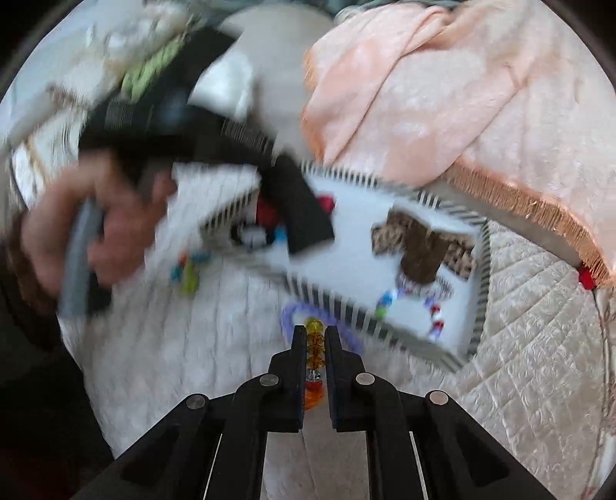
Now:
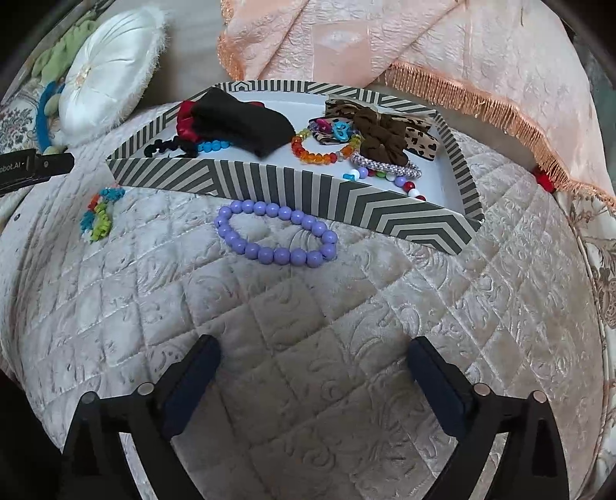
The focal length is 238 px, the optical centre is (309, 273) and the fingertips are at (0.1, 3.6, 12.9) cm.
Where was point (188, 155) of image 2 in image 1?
[267, 241]
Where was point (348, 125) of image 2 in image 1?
[401, 238]
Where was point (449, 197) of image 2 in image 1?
[467, 320]
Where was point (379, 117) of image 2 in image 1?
[428, 235]
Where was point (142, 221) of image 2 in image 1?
[224, 291]
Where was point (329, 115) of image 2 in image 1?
[389, 222]
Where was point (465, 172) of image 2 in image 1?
[485, 300]
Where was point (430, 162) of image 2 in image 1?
[464, 283]
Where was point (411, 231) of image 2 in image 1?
[420, 352]
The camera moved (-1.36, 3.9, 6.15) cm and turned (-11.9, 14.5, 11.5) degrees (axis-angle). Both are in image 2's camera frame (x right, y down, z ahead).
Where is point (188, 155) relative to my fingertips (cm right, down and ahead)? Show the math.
Match in image 1: (267, 241)
Lens distortion: too large to triangulate
Estimated depth: about 18.5 cm
Right of the camera: about -11.6 cm
Down from the camera: about -11.2 cm
From the fingertips = (right, down, depth) - fingertips = (-11.6, -11.2, 18.5) - (0.1, 3.6, 12.9) = (-11.7, -14.8, 5.6) cm
If I closed now, would that point be between the fingertips? no
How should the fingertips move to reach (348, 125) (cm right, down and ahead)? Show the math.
Match in image 1: (401, 238)
Lens distortion: too large to triangulate
Estimated depth: about 20.8 cm
Right of the camera: about 3.9 cm
Down from the camera: about -15.1 cm
From the fingertips = (right, down, depth) - fingertips = (3.9, -15.1, 20.8) - (0.1, 3.6, 12.9) = (3.8, -18.7, 7.9) cm
If I closed now, would that point be between the fingertips? no
